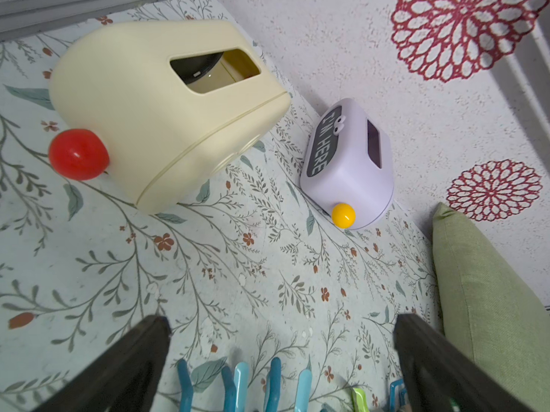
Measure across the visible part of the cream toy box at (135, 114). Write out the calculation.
Physical span ≈ 18.7 cm
Endpoints: (61, 173), (240, 34)
Span in pixels = √((240 − 61)² + (173 − 34)²) = 227 px
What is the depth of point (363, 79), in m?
0.49
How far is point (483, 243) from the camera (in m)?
0.53
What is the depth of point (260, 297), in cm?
25.5
